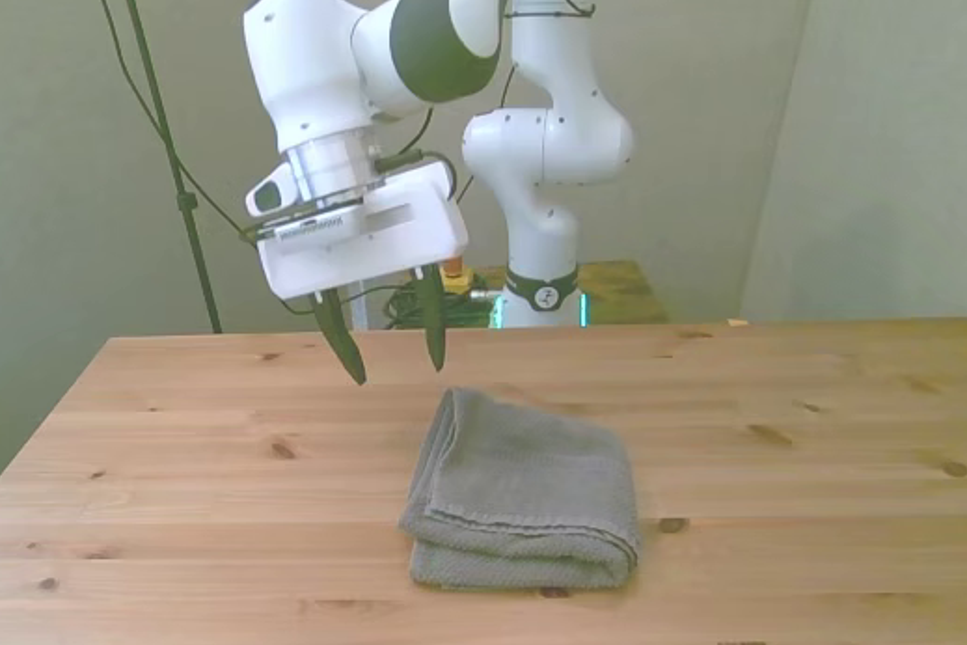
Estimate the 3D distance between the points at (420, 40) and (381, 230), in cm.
15.6
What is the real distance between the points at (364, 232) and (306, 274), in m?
0.076
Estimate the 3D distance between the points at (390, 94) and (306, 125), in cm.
8.3
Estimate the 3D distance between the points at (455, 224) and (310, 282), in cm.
15.3
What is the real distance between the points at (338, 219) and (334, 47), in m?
0.140
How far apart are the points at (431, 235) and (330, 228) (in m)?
0.099
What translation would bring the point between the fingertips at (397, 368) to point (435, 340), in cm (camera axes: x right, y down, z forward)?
3.6, -2.5, -3.4
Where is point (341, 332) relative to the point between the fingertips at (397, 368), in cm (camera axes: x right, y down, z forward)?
-5.4, -3.4, -0.4
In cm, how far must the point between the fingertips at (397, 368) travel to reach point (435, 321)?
6.5
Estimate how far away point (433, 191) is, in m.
0.622
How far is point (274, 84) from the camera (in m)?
0.611
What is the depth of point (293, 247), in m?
0.692
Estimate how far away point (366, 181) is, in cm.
63.6
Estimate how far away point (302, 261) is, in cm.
69.1
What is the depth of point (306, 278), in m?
0.696
